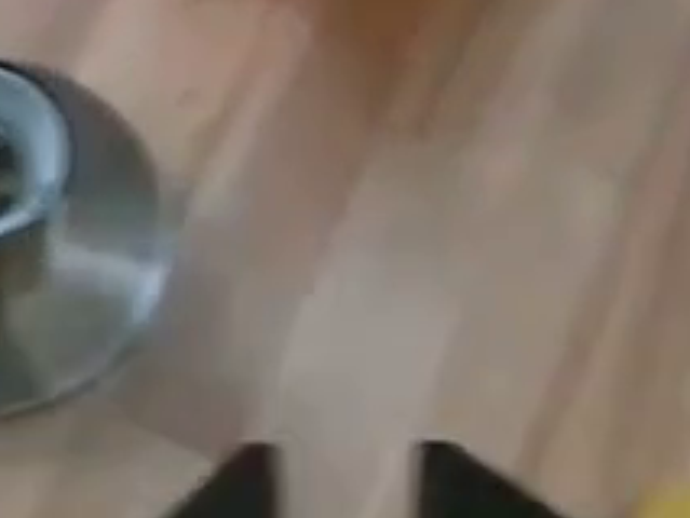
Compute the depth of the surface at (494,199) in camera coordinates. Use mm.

337 mm or so.

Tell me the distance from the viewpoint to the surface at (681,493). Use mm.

Maybe 309 mm.

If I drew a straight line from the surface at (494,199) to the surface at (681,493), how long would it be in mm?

My estimate is 105 mm.

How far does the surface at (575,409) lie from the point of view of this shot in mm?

Around 327 mm.

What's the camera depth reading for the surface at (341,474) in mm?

I'd say 301 mm.

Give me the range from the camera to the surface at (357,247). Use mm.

It's 320 mm away.

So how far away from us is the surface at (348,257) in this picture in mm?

I'd estimate 318 mm.

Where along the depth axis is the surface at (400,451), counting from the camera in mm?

Approximately 308 mm.

